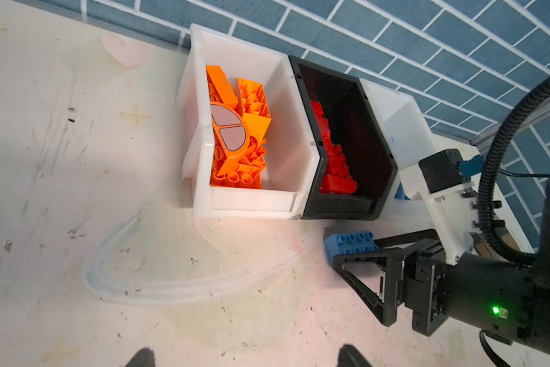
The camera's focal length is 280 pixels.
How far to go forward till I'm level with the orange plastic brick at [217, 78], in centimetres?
Around 25.7cm.
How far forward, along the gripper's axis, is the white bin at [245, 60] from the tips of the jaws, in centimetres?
Around 29.5cm.
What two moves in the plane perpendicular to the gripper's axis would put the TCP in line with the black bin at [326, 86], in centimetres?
Right 11.1cm; up 3.3cm.
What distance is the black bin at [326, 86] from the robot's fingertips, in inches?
Around 14.3in.
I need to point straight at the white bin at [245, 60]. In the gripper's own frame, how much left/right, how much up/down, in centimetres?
Left 0.1cm; up 6.7cm.
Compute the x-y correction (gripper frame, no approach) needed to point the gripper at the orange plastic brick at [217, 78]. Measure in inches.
Left 1.2in; up 2.1in.
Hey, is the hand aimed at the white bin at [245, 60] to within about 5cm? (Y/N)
N.
